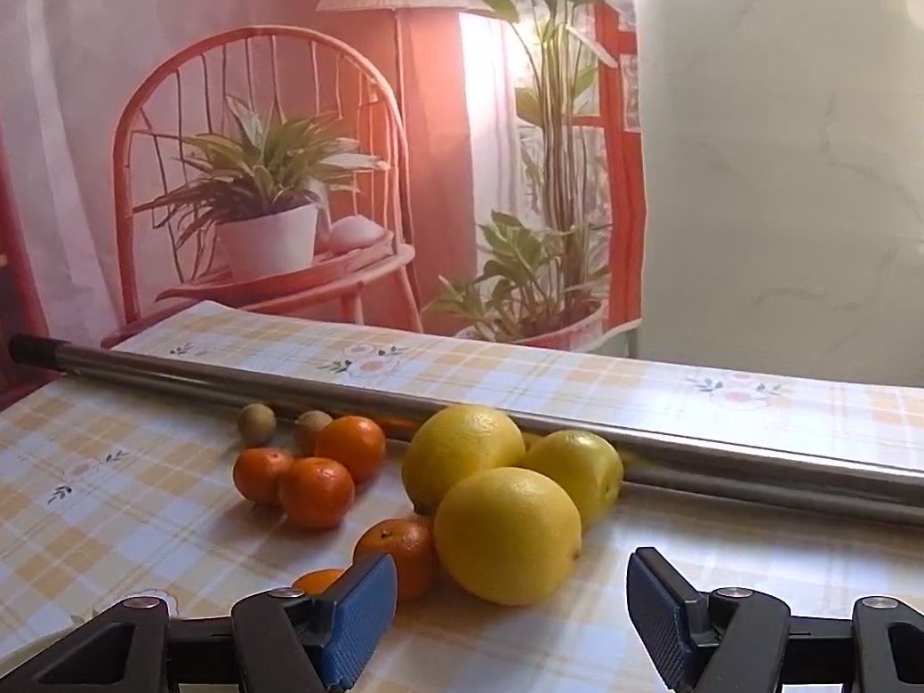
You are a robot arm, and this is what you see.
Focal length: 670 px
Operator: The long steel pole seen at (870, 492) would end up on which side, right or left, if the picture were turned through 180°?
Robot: left
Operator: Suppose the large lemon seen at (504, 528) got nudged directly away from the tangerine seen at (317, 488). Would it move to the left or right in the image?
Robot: right
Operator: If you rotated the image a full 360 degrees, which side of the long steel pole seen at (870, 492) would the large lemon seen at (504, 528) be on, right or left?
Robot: left
